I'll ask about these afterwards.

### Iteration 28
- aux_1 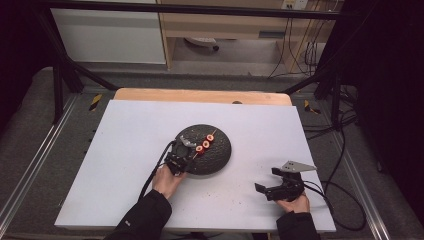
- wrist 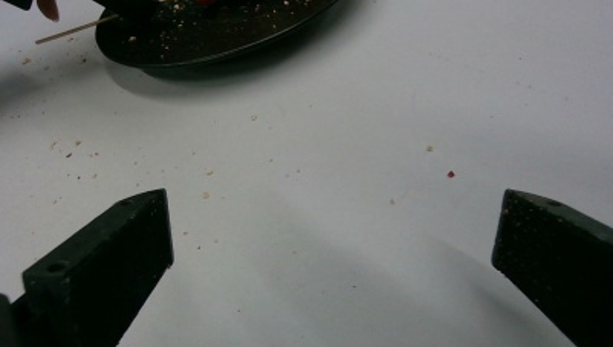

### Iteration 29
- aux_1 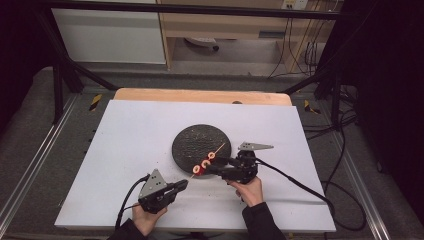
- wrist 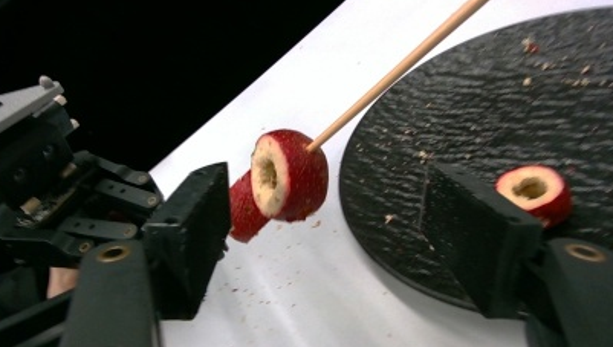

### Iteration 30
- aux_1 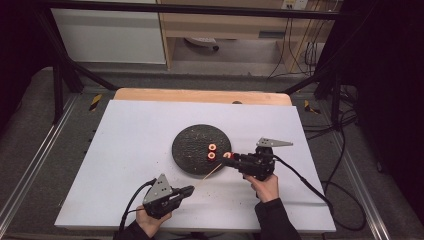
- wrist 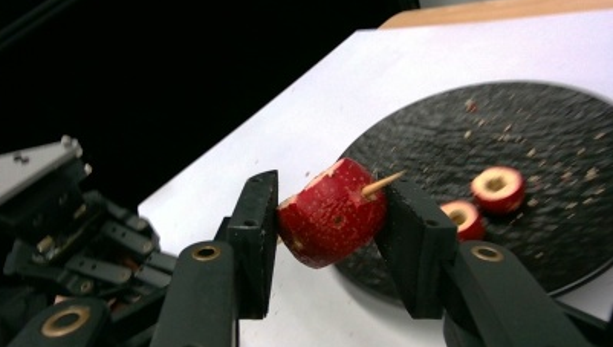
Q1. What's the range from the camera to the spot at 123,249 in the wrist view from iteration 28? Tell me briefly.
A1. That's 67 millimetres.

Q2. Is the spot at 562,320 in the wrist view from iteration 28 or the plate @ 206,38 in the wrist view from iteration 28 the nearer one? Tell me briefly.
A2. Pretty sure it's the spot at 562,320 in the wrist view from iteration 28.

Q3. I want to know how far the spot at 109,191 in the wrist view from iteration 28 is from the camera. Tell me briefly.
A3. I'd say 170 millimetres.

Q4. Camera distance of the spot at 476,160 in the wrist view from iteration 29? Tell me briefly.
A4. Close to 197 millimetres.

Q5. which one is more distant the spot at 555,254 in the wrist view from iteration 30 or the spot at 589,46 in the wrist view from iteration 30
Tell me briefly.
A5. The spot at 589,46 in the wrist view from iteration 30 is the more distant one.

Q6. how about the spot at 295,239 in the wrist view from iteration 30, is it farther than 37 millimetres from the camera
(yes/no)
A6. Yes.

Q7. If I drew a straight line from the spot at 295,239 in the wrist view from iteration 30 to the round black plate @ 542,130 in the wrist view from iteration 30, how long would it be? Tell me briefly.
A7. Just about 224 millimetres.

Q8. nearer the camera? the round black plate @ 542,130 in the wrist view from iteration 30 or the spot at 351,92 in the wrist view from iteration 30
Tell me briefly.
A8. Should be the round black plate @ 542,130 in the wrist view from iteration 30.

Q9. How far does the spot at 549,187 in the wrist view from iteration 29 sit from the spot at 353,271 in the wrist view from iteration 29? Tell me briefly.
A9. About 111 millimetres apart.

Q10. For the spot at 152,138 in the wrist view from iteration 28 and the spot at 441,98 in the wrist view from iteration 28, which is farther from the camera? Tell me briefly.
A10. Probably the spot at 152,138 in the wrist view from iteration 28.

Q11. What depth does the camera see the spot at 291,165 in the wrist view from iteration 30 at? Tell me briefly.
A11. Approximately 400 millimetres.

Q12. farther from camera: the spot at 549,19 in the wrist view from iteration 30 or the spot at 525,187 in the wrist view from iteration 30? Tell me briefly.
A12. The spot at 549,19 in the wrist view from iteration 30 is farther.

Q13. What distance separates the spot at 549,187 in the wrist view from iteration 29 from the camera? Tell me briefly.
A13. Roughly 144 millimetres from the viewpoint.

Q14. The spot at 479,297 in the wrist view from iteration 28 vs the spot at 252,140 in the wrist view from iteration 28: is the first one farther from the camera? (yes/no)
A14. No.

